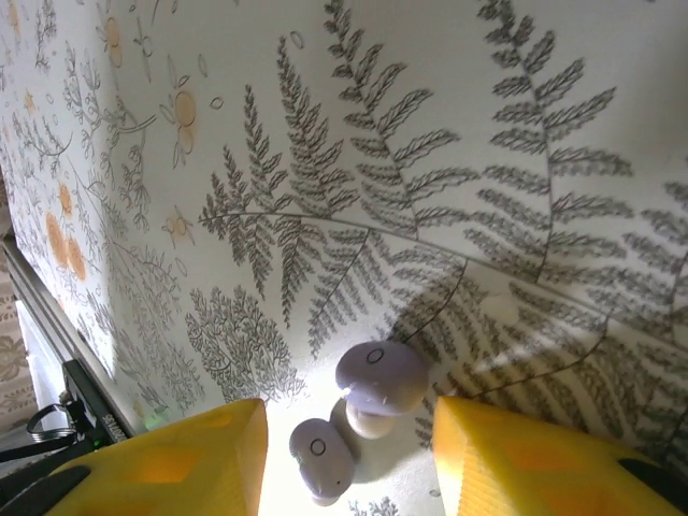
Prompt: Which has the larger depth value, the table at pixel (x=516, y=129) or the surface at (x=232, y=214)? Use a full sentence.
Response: Between the surface at (x=232, y=214) and the table at pixel (x=516, y=129), the one that lies farther from the camera is the surface at (x=232, y=214).

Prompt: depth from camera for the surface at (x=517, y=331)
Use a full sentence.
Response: Along the camera's viewing axis, the surface at (x=517, y=331) is 3.0 inches out.

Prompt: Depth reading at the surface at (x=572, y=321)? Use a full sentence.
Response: From the viewpoint of this photo, the surface at (x=572, y=321) is 2.8 inches away.

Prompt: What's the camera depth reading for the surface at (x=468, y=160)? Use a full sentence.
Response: The distance between the lens and the surface at (x=468, y=160) is 3.0 inches.

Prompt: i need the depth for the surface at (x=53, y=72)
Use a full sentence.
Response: The distance between the lens and the surface at (x=53, y=72) is 8.6 inches.

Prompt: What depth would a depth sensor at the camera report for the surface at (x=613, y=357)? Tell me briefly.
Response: The surface at (x=613, y=357) sits 2.6 inches from the camera.

